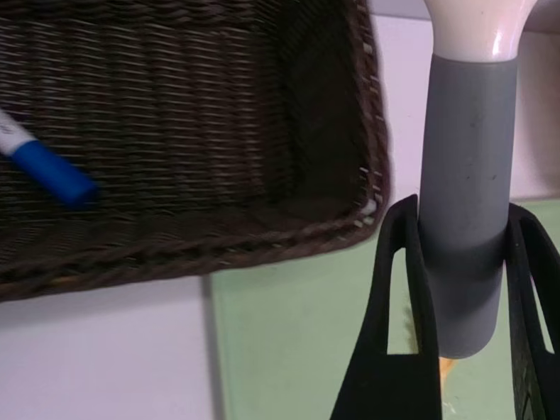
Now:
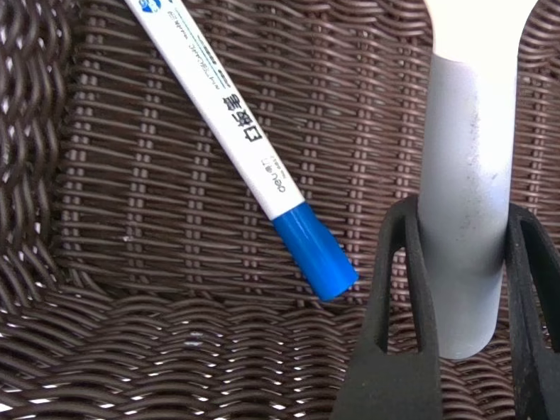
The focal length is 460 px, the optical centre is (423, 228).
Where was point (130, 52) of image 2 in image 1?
out of view
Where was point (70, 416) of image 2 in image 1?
out of view
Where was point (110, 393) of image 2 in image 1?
out of view
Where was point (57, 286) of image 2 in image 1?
out of view
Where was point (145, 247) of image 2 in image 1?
out of view
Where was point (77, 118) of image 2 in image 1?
out of view
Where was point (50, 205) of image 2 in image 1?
out of view
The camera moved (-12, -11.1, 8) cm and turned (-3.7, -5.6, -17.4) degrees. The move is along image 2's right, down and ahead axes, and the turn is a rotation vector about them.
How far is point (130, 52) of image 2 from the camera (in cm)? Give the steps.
In image 1: out of view, so can't triangulate
Depth by eye ≈ 17.4 cm
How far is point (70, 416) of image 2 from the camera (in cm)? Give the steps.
In image 1: out of view, so can't triangulate
Depth by eye ≈ 12.0 cm
